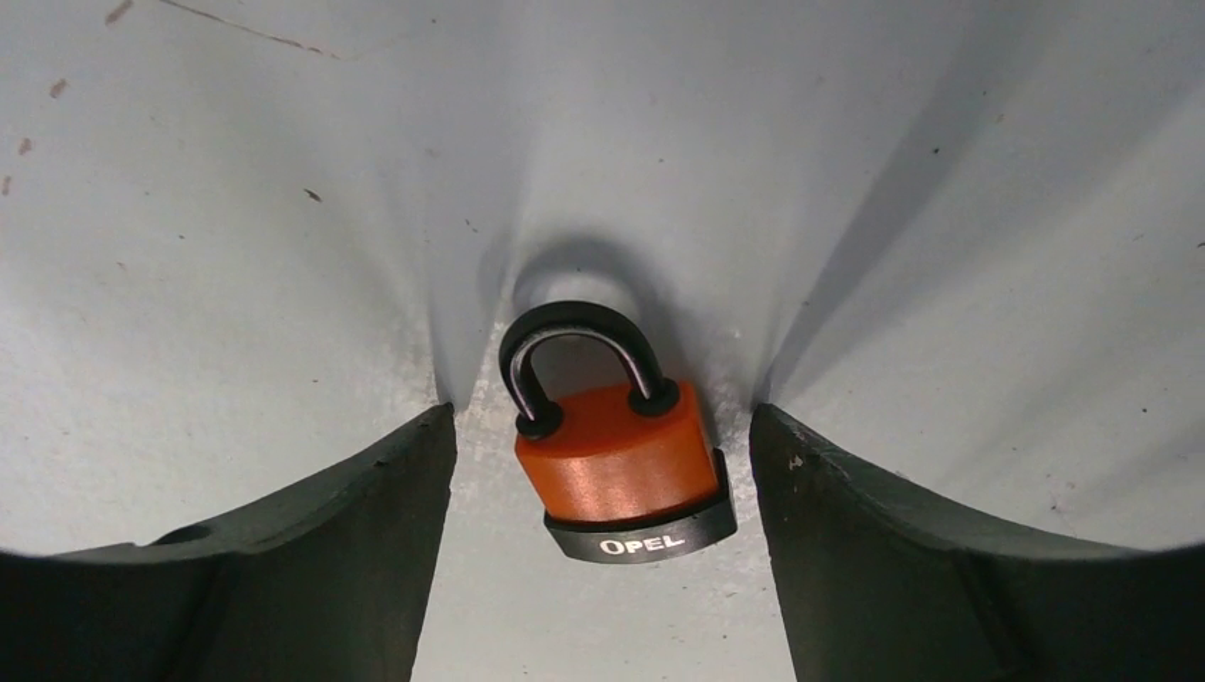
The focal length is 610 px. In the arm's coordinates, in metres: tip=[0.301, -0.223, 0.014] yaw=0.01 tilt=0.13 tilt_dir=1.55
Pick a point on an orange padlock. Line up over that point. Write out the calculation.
Orange padlock: at (621, 462)
Where the gripper would land: (600, 419)
Gap right in the image ≈ 0.005 m
Gap up in the image ≈ 0.008 m (as if seen from straight overhead; perspective puts the point's pixel below the landing spot)
Image right, in the arm's axes = (cos(yaw), sin(yaw)) = (cos(0.01), sin(0.01)) = (1.000, 0.010)
Image up, in the arm's axes = (-sin(yaw), cos(yaw)) = (-0.010, 1.000)
Move = gap right × image right + gap up × image up = 0.005 × (1.000, 0.010) + 0.008 × (-0.010, 1.000) = (0.005, 0.008) m
Goal = tip + move = (0.301, -0.223) + (0.005, 0.008) = (0.306, -0.215) m
Length of the move = √(0.005² + 0.008²) = 0.009 m
Lined up to begin with (within 0.02 m)? 0.009 < 0.02, so yes
